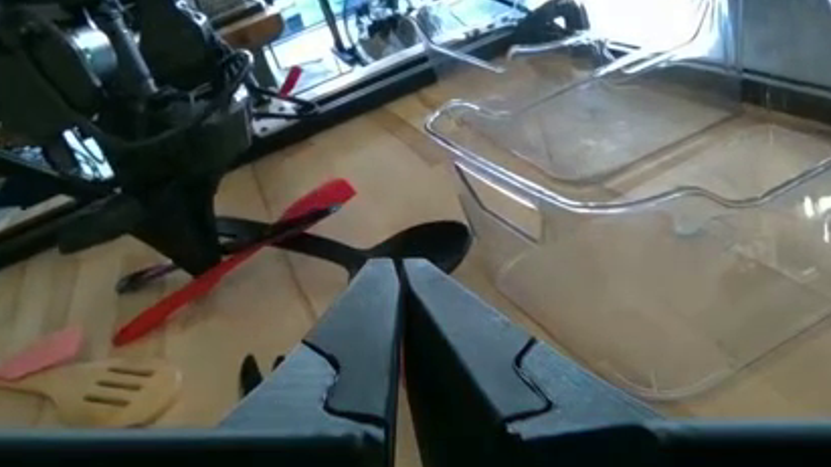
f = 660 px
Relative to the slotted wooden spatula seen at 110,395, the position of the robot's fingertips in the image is higher.
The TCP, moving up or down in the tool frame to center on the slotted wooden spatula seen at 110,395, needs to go 8.4 in down.
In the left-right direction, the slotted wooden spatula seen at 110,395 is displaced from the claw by 6.3 in to the left.
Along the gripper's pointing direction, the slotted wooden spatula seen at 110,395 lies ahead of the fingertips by 9.5 in.
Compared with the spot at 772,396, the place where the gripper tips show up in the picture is higher.
